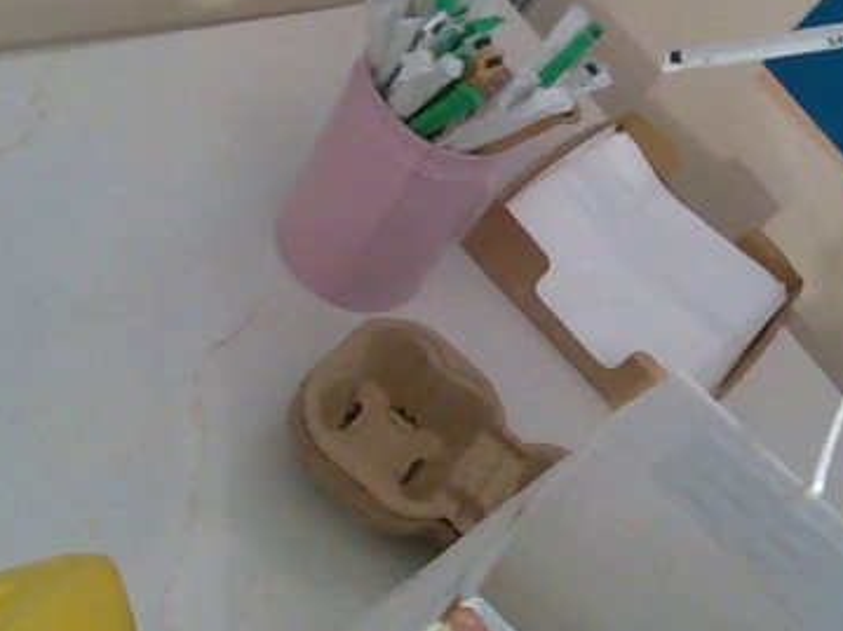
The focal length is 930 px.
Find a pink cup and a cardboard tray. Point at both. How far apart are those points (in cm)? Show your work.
Pink cup: at (381, 202), depth ~ 51.6 cm
Cardboard tray: at (501, 245), depth ~ 64.6 cm
Offset across the image ~ 6.5 cm
Depth offset = 64.6 - 51.6 = 13.0 cm
Distance = sqrt(offset across the image**2 + depth offset**2) = sqrt(6.5**2 + 13.0**2) = 14.5 cm
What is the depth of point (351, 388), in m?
0.500
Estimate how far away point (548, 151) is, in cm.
70.2
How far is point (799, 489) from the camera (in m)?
0.304
